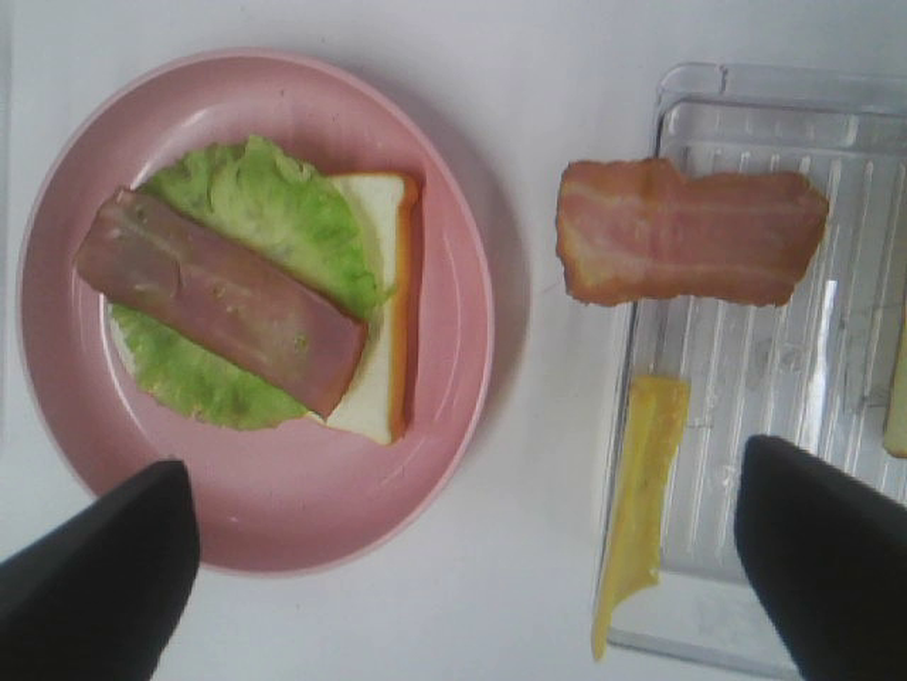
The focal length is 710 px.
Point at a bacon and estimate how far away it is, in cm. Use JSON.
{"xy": [646, 230], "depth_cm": 22.7}
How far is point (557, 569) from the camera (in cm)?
31.0
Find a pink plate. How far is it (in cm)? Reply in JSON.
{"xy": [301, 495], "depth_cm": 31.7}
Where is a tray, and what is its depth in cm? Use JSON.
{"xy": [798, 372], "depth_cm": 28.8}
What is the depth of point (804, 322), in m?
0.287
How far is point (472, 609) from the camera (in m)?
0.318
